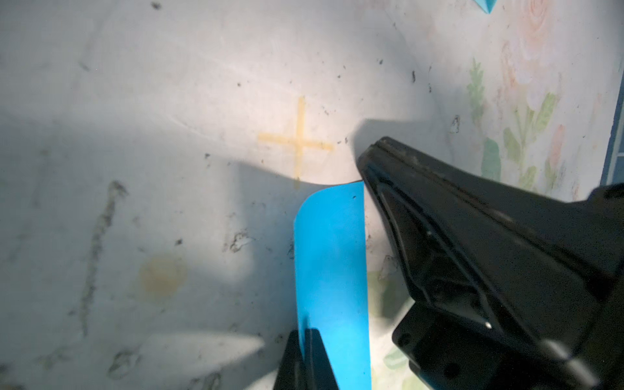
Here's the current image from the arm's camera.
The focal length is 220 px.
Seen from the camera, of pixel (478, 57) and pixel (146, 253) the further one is pixel (478, 57).
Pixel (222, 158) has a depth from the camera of 7.1 centimeters.
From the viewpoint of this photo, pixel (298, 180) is 8.6 centimeters away.
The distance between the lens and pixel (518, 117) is 18.3 centimeters.
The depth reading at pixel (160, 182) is 6.3 centimeters.
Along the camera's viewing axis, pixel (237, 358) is 8.3 centimeters out.
